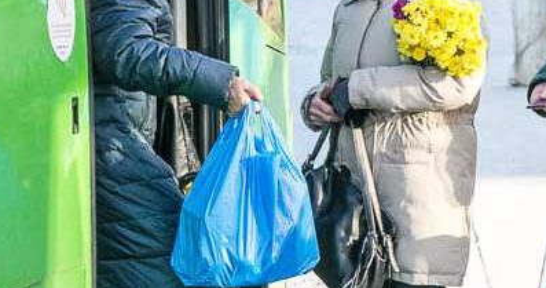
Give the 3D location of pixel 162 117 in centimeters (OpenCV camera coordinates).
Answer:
(-30, -7, 502)

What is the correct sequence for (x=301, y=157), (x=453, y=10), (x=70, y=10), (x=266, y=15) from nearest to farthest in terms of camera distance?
(x=70, y=10)
(x=453, y=10)
(x=266, y=15)
(x=301, y=157)

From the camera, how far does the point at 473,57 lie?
16.7ft

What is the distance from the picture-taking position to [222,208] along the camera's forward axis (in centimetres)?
429

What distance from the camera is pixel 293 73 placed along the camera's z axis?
15531 mm

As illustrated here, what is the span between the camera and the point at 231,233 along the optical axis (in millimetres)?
4286

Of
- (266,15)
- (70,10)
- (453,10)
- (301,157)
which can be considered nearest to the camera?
(70,10)

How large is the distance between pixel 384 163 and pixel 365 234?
224mm

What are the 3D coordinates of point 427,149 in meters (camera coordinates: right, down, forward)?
(0.43, 0.02, 5.24)

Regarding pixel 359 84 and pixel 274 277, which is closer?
pixel 274 277

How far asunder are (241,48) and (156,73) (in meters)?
1.37

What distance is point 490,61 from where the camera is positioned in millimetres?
16228

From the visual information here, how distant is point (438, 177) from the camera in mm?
5255

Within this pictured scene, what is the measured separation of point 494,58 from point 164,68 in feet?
41.1

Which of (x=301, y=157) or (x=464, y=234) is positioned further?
(x=301, y=157)

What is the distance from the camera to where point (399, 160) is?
524 cm

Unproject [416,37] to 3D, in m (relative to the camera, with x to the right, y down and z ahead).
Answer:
(0.38, -0.28, 5.00)

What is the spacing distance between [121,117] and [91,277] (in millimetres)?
398

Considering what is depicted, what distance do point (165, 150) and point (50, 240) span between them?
3.71 feet

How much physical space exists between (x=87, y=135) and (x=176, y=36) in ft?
3.55

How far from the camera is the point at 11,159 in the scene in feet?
12.3

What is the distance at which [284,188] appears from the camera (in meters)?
4.37

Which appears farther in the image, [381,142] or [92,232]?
[381,142]
